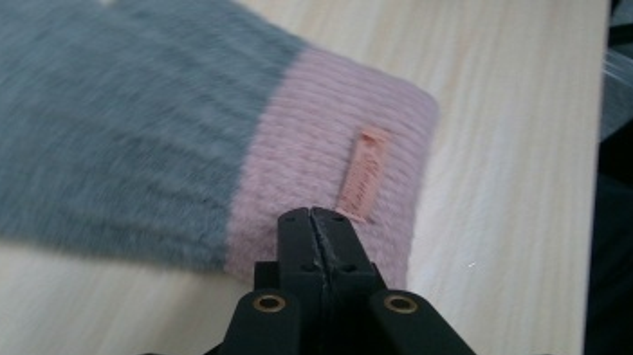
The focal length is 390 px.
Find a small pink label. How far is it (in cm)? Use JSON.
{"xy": [370, 157], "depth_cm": 14.1}
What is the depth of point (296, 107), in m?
0.14
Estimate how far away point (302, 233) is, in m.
0.09
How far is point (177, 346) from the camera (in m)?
0.11
